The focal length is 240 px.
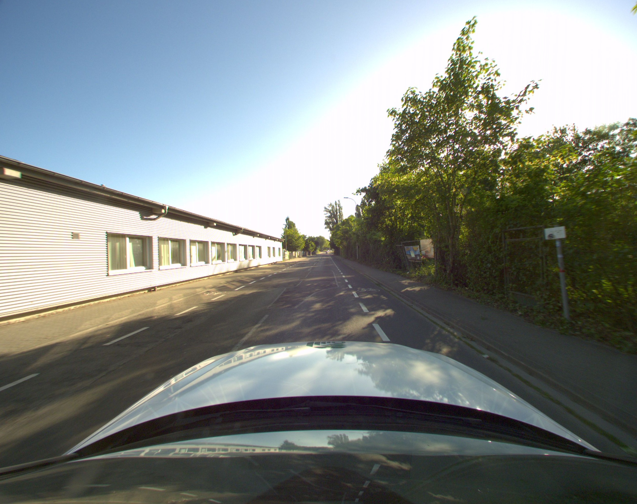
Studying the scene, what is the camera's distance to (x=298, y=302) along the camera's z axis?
24.7 feet

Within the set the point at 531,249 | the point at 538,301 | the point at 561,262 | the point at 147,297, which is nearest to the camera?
the point at 561,262

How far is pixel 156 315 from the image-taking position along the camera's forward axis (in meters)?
6.53

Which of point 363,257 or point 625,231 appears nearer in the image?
point 625,231

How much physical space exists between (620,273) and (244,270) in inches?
873

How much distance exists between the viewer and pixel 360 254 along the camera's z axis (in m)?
28.0

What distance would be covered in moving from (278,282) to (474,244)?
880 cm

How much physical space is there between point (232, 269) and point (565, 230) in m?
18.7

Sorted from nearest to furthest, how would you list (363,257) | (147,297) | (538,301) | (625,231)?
1. (625,231)
2. (538,301)
3. (147,297)
4. (363,257)

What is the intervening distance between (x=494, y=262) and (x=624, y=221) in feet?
10.1

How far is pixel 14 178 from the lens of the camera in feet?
18.2

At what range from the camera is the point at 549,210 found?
238 inches

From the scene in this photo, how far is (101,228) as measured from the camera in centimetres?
807

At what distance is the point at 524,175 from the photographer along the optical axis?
6073 mm

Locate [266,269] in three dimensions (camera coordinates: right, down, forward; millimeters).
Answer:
(-5735, 1925, 24133)

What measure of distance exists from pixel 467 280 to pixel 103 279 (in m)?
12.2

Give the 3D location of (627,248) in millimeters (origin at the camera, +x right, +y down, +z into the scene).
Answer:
(4330, -32, 3386)

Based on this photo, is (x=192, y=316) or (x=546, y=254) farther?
(x=192, y=316)

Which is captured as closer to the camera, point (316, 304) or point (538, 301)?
point (538, 301)

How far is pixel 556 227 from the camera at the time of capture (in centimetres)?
499

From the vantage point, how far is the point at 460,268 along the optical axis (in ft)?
26.4

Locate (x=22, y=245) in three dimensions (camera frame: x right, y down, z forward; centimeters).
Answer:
(-751, -12, 597)

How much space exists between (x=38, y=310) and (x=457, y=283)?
12338 millimetres
